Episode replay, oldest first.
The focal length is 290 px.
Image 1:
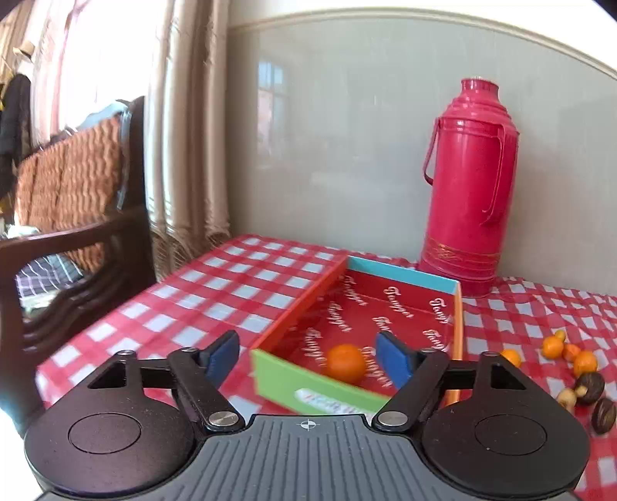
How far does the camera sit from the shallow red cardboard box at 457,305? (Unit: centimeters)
32.2
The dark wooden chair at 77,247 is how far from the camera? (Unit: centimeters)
49.6
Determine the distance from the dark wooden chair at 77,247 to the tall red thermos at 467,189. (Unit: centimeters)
77.8
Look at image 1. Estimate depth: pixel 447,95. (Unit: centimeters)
45.5
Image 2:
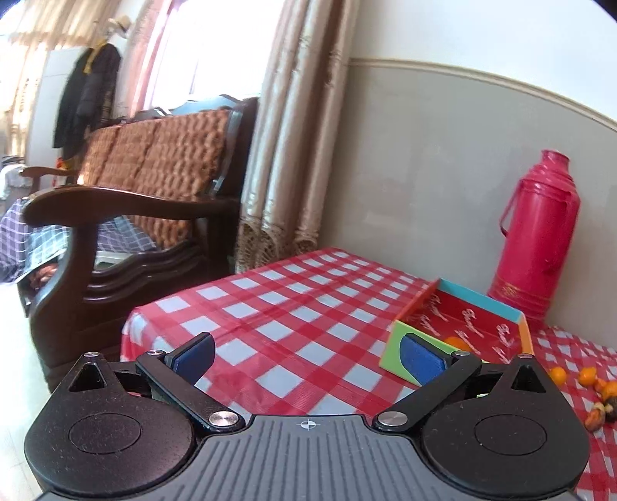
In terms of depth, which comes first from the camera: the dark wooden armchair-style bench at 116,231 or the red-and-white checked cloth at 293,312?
red-and-white checked cloth
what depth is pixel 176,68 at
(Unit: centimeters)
121.6
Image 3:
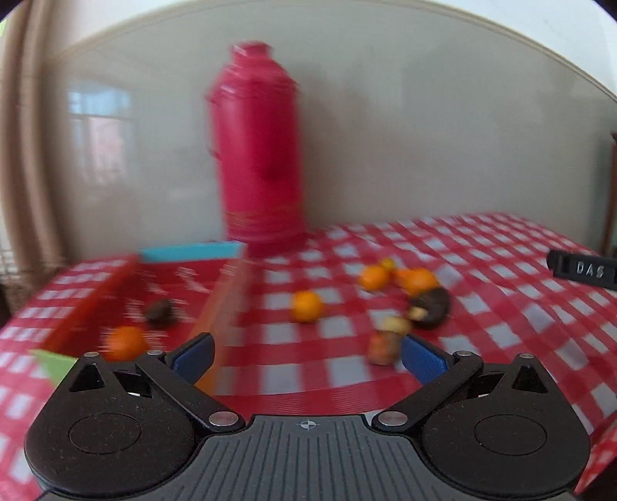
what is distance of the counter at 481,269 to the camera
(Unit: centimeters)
37.5
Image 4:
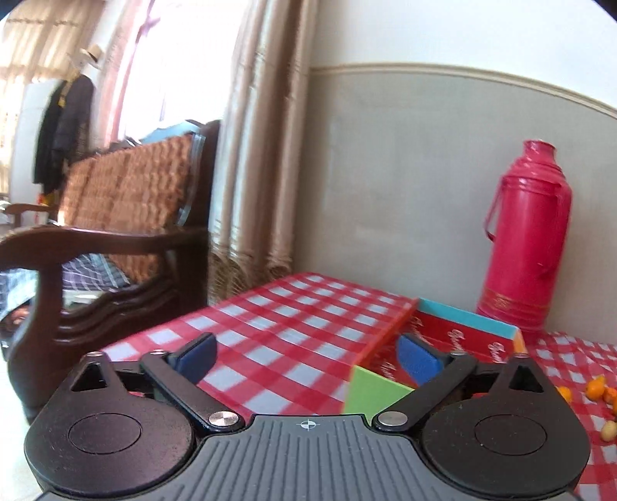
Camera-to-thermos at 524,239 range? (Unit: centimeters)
37.8
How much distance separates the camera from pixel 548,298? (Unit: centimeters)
37.8
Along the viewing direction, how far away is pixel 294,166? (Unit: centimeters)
67.0
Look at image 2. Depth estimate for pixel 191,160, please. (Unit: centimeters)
81.5
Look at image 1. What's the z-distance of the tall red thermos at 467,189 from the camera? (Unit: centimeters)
38.2
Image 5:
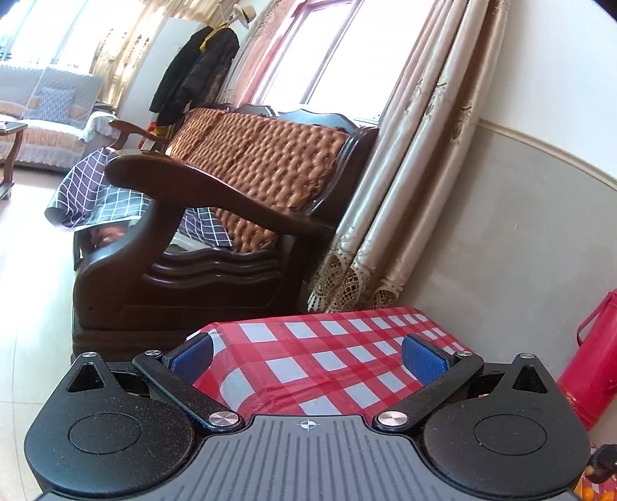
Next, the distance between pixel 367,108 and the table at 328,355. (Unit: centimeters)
101.8
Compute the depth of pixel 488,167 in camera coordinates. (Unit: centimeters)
61.3
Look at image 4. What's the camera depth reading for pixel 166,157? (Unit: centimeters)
78.4
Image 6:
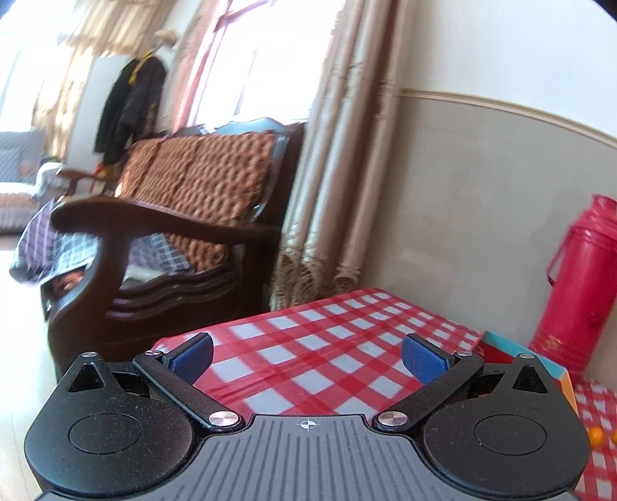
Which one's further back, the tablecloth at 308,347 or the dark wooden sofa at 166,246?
dark wooden sofa
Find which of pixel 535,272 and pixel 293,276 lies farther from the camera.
pixel 293,276
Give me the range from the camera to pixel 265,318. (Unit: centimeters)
39.7
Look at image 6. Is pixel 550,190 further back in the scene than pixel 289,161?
No
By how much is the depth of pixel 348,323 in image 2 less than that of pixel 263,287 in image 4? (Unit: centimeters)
17.4
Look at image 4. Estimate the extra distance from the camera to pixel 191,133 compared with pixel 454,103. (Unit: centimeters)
24.2
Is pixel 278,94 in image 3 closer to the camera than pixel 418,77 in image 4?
Yes
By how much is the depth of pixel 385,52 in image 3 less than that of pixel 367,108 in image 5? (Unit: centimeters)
51.5
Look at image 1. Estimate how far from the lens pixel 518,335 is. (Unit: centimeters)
33.2
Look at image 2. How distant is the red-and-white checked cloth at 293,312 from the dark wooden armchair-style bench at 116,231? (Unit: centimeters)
79.7
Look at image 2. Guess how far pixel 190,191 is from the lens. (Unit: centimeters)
78.7
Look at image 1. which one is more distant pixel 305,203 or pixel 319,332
pixel 305,203
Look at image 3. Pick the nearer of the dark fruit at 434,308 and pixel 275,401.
pixel 275,401
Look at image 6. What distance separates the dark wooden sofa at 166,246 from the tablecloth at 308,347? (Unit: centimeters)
75.0
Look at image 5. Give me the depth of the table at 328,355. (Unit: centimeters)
32.3
